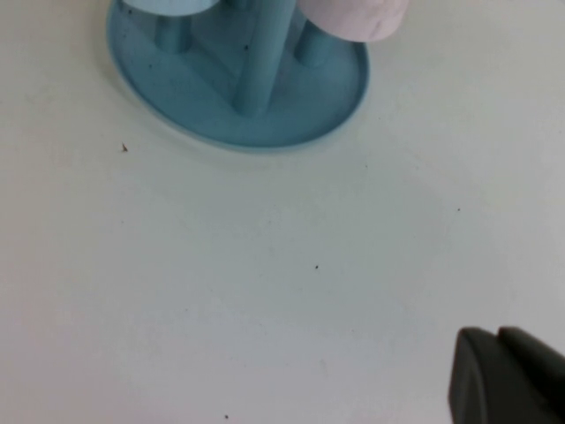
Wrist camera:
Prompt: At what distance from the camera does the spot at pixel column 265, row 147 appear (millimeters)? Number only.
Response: 353

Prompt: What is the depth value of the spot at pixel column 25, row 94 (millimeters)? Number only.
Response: 331

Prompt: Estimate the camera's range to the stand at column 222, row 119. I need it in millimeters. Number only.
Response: 358

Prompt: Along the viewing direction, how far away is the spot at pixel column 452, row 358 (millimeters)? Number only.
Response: 327

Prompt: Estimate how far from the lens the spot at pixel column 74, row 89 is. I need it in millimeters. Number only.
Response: 342

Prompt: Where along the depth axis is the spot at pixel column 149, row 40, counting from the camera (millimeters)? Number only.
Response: 369

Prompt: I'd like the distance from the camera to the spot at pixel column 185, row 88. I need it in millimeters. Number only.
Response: 361

